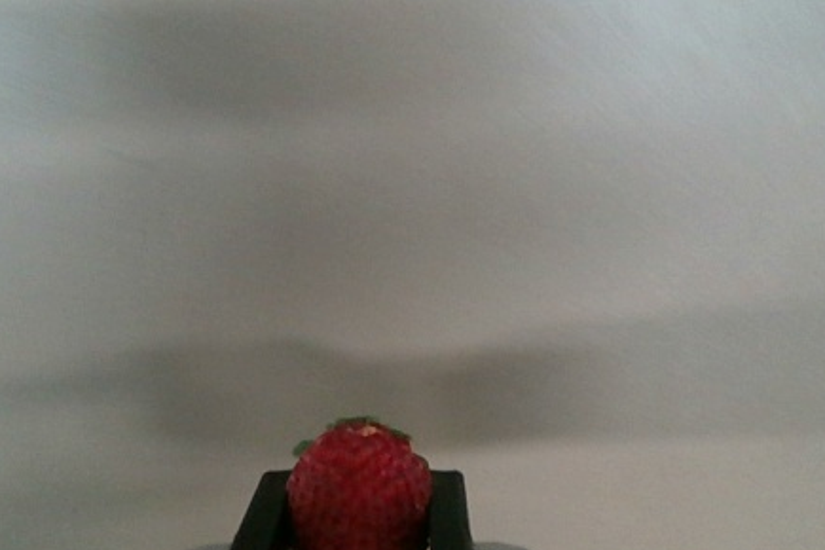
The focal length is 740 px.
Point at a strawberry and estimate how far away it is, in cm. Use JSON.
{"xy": [357, 482], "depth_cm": 13.9}
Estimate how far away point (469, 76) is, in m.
0.182
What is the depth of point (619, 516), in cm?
21.4
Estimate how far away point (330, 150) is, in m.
0.189
